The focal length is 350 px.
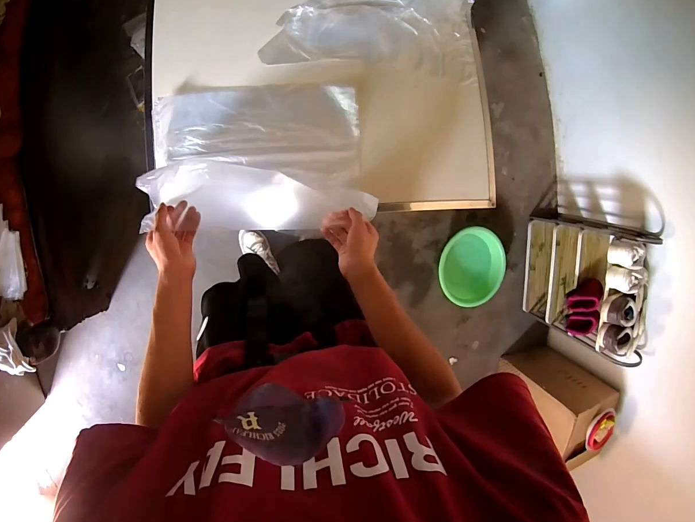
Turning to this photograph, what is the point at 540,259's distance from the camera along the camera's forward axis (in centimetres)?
150.6

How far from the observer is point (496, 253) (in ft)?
4.577

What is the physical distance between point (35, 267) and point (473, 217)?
1.680 metres

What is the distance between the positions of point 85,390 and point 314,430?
57.60 inches

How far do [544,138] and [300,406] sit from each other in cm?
165.1

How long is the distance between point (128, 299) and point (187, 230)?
3.103 ft

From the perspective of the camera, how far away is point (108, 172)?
1.133m

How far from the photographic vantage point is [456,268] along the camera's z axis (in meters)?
1.385

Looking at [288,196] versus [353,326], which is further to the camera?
[288,196]

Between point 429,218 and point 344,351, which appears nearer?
point 344,351

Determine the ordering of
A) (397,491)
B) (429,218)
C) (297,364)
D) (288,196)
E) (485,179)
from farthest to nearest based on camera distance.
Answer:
(429,218)
(485,179)
(288,196)
(297,364)
(397,491)

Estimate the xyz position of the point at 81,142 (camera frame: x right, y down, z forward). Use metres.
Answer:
(-0.982, -0.473, 0.999)

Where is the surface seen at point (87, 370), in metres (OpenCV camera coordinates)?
(-1.096, 0.459, 1.150)

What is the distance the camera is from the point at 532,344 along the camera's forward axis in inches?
60.71

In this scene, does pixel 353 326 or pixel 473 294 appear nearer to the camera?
pixel 353 326

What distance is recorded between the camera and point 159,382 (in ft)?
1.253

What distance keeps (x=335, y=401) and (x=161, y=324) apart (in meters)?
0.265

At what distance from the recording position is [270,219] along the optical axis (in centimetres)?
71.2

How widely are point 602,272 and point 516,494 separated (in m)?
1.402

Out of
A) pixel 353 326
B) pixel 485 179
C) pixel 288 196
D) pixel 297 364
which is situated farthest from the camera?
pixel 485 179

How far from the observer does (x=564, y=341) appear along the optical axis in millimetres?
1347

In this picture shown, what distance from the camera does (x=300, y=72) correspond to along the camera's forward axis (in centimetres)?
67.7

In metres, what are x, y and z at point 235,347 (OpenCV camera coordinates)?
(-0.154, 0.119, 0.462)
